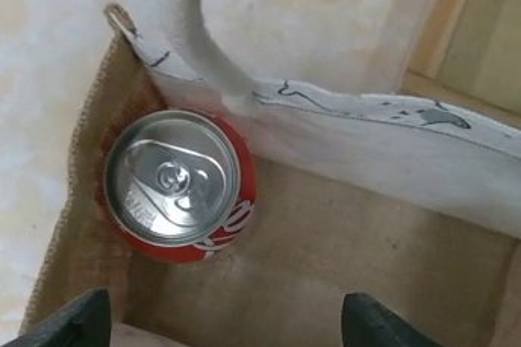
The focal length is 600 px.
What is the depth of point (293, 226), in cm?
34.1
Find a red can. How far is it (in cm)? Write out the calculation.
Position in the image: (179, 170)
Edges: (179, 111), (179, 261)
Size in pixels = 261 - 111 = 150 px
Physical size ≈ 6.0 cm
Depth = focal length × physical size / size in pixels = 600 × 6.0 / 150 = 24.0 cm
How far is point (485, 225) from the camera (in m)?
0.324
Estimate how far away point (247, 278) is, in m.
0.341
